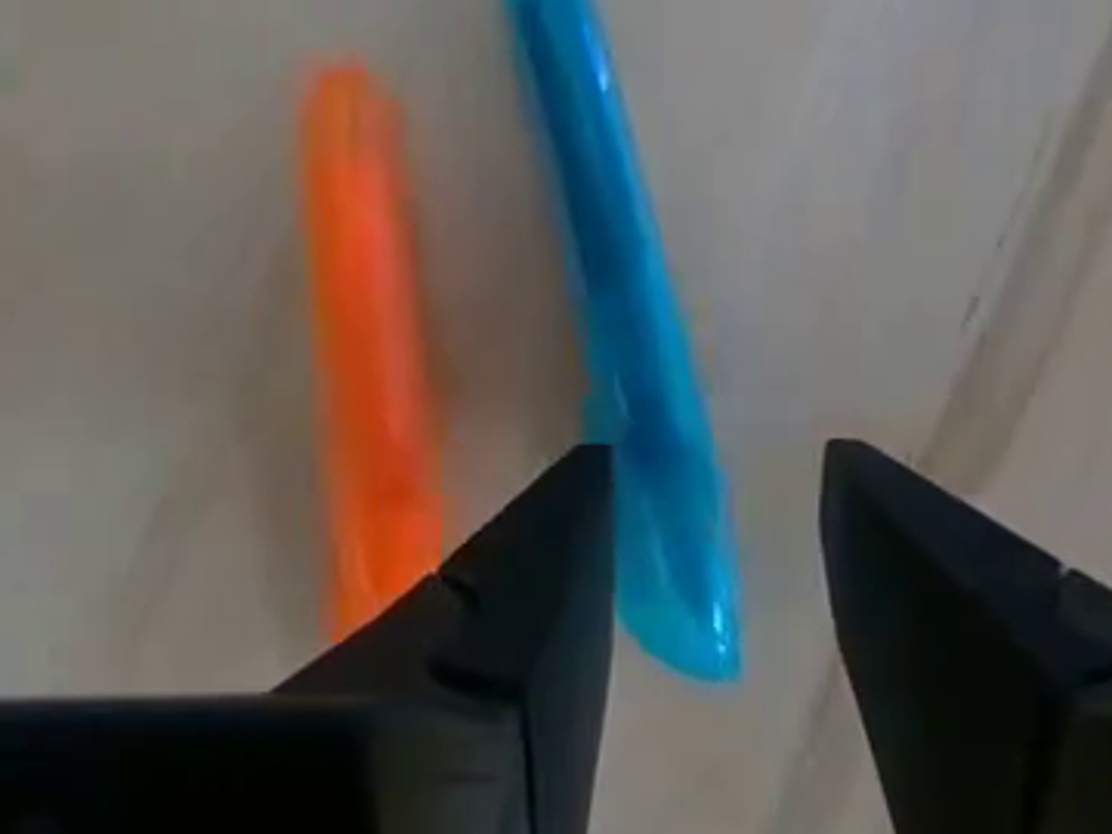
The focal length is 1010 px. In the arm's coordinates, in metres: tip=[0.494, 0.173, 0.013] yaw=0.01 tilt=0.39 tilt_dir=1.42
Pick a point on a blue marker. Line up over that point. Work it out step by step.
Blue marker: at (616, 294)
Spot straight below the gripper: (722, 473)
Gap right in the picture ≈ -0.012 m
Gap up in the picture ≈ 0.020 m
Picture right, in the arm's axes = (cos(yaw), sin(yaw)) = (cos(0.01), sin(0.01)) = (1.000, 0.010)
Picture up, in the arm's axes = (-sin(yaw), cos(yaw)) = (-0.010, 1.000)
Move = gap right · picture right + gap up · picture up = -0.012 · (1.000, 0.010) + 0.020 · (-0.010, 1.000) = (-0.012, 0.020) m
Target = tip + move = (0.494, 0.173) + (-0.012, 0.020) = (0.482, 0.193) m
Length of the move = √((-0.012)² + 0.020²) = 0.023 m
Lined up before the move (within 0.02 m)? 0.023 ≥ 0.02, so no
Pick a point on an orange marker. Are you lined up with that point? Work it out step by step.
Orange marker: at (359, 341)
Spot straight below the gripper: (722, 473)
Gap right in the picture ≈ -0.041 m
Gap up in the picture ≈ 0.015 m
Picture right, in the arm's axes = (cos(yaw), sin(yaw)) = (cos(0.01), sin(0.01)) = (1.000, 0.010)
Picture up, in the arm's axes = (-sin(yaw), cos(yaw)) = (-0.010, 1.000)
Move = gap right · picture right + gap up · picture up = -0.041 · (1.000, 0.010) + 0.015 · (-0.010, 1.000) = (-0.041, 0.015) m
Target = tip + move = (0.494, 0.173) + (-0.041, 0.015) = (0.453, 0.188) m
Length of the move = √((-0.041)² + 0.015²) = 0.044 m
Lined up (within 0.02 m)? 0.044 ≥ 0.02, so no
